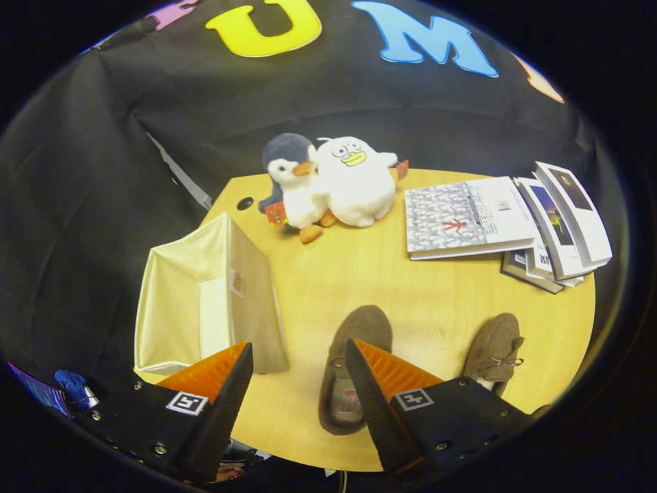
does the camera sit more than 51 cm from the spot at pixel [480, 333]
No.
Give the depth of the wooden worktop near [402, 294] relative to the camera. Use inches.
14.3 in.
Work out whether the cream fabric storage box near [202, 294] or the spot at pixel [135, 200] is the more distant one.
The spot at pixel [135, 200].
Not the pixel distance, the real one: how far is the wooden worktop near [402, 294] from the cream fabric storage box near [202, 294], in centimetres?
41.9 cm.
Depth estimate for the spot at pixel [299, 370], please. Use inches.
12.3 in.
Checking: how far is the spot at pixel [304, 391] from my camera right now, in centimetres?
28.7 cm.
